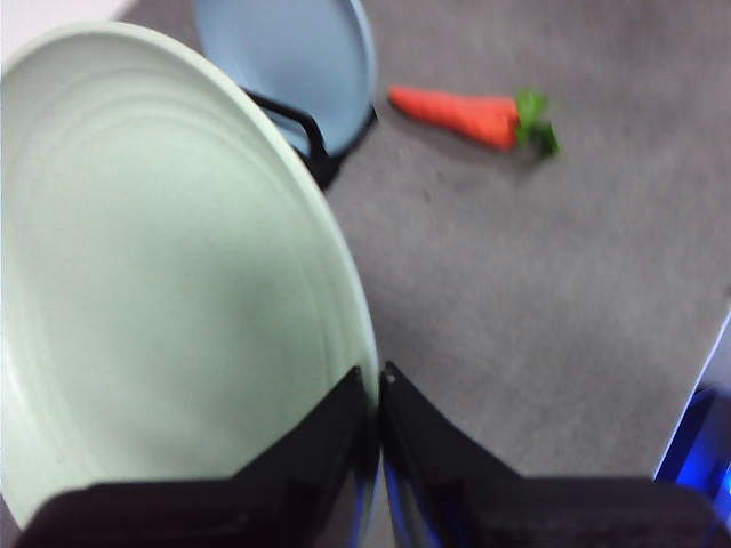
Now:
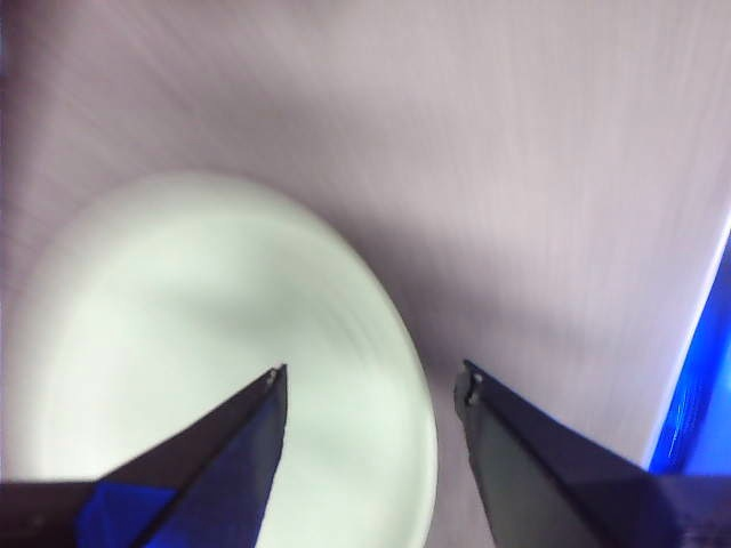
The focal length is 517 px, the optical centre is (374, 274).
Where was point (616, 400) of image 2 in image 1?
[662, 397]
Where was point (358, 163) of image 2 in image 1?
[533, 251]
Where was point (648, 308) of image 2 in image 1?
[683, 352]
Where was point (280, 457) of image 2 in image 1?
on the gripper
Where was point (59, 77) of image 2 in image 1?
[364, 174]
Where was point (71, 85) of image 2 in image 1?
[370, 179]
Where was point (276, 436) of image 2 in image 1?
on the gripper
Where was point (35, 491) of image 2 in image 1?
on the gripper
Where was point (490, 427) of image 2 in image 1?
on the gripper
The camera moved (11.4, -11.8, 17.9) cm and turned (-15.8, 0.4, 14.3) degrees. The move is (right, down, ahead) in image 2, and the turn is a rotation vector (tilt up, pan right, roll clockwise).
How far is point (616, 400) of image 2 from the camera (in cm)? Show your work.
In image 1: (662, 397)
Lens distortion: small
Without the rotation = (662, 397) rotated by (15.8, -0.4, -14.3) degrees = (659, 180)
Shift in y = 180 - 400 = -220 px
Pixels from centre = 180 - 274 = -94 px
Depth = (focal length * move down - pixels from centre * move ahead) / shift = (517 * (-11.8) - (-94) * 17.9) / (-220) = (-6100.6 - (-1682.6)) / (-220) = -4418 / (-220) = 20.1 cm
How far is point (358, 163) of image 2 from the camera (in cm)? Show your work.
In image 1: (533, 251)
Lens distortion: small
Without the rotation = (533, 251) rotated by (15.8, -0.4, -14.3) degrees = (509, 63)
Shift in x = 509 - 358 = 151 px
Pixels from centre = 509 - 374 = 135 px
Depth = (focal length * move right - pixels from centre * move ahead) / shift = (517 * 11.4 - 135 * 17.9) / 151 = (5893.8 - 2416.5) / 151 = 3477.3 / 151 = 23.0 cm
